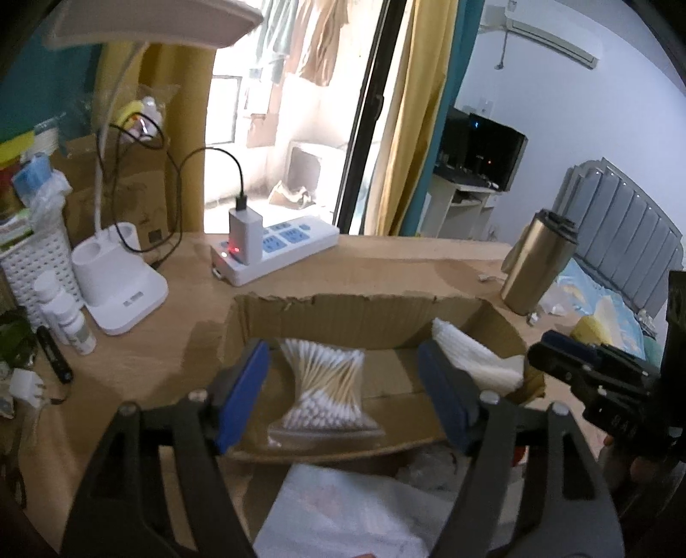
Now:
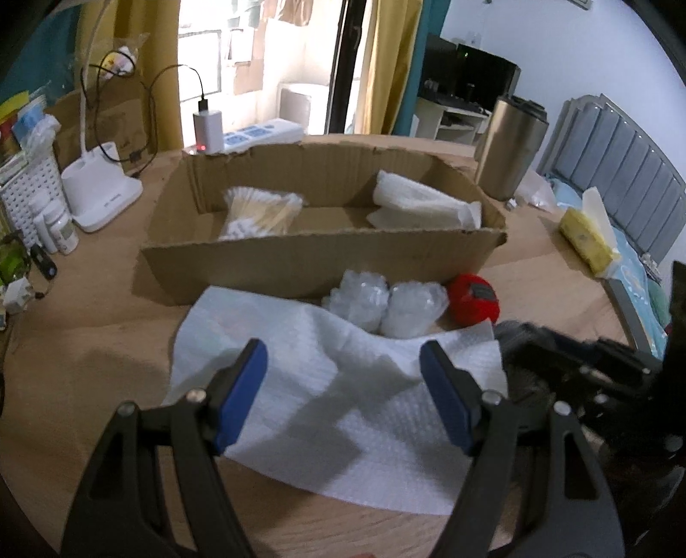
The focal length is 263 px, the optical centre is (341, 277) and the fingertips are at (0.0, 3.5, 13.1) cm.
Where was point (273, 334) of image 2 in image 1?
[363, 509]
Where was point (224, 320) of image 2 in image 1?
[315, 500]
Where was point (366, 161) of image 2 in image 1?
[424, 310]
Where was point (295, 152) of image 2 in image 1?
[358, 303]
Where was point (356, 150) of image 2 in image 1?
[418, 300]
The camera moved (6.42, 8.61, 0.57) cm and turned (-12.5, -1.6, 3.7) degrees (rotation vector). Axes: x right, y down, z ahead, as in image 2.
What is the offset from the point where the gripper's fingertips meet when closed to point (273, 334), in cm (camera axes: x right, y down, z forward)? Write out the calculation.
Match in image 1: (363, 509)
Lens distortion: too large to triangulate
Depth ≈ 14.2 cm
Right of the camera ≈ -3.8 cm
Down from the camera ≈ 3.2 cm
From the fingertips = (right, down, depth) − fingertips = (-3.8, 3.2, 14.2) − (0.0, 3.5, 13.1) = (-3.8, -0.3, 1.1) cm
Between the fingers? maybe
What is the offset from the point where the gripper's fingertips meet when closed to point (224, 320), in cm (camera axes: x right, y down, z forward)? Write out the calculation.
Match in image 1: (315, 500)
Lens distortion: large, but it mostly cancels out here
With the camera's turn undone = (315, 500) rotated by (12.5, 1.6, -3.7) degrees = (336, 416)
Parallax in x = 336 − 224 = 112 px
Pixels from centre = 336 − 341 = -5 px
Depth = (focal length × move right − pixels from centre × move ahead) ÷ parallax = (263 × 6.42 − (-5) × 0.57) ÷ 112 = (1688.46 − (-2.85)) ÷ 112 = 1691.31 ÷ 112 = 15.1 cm
Right of the camera ≈ -7.3 cm
Down from the camera ≈ 2.7 cm
From the fingertips = (right, down, depth) − fingertips = (-7.3, 2.7, 15.1) − (0.0, 3.5, 13.1) = (-7.3, -0.8, 2.0) cm
Between the fingers? no
